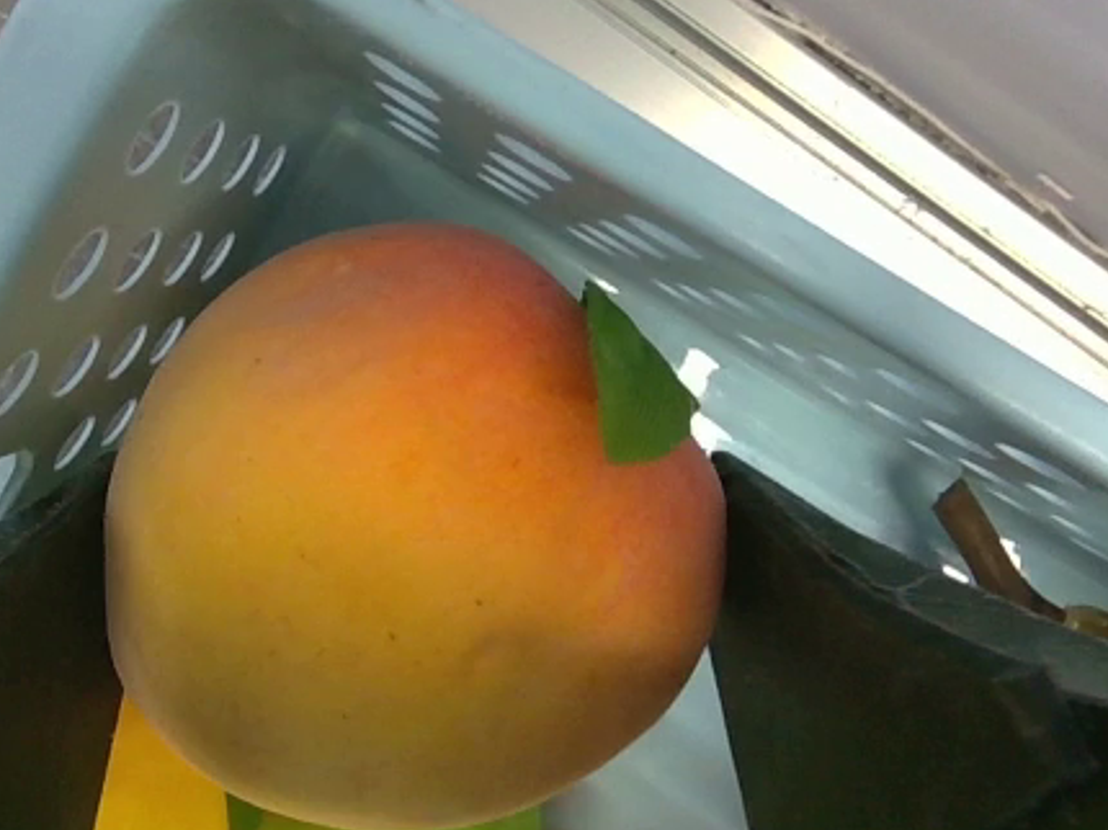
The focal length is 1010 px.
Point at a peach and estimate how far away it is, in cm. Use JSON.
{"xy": [400, 607], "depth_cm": 9.7}
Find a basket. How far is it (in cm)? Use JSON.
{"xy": [217, 88], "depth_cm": 10.6}
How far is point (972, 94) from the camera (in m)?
0.160
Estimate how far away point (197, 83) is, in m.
0.100
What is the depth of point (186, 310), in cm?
15.1
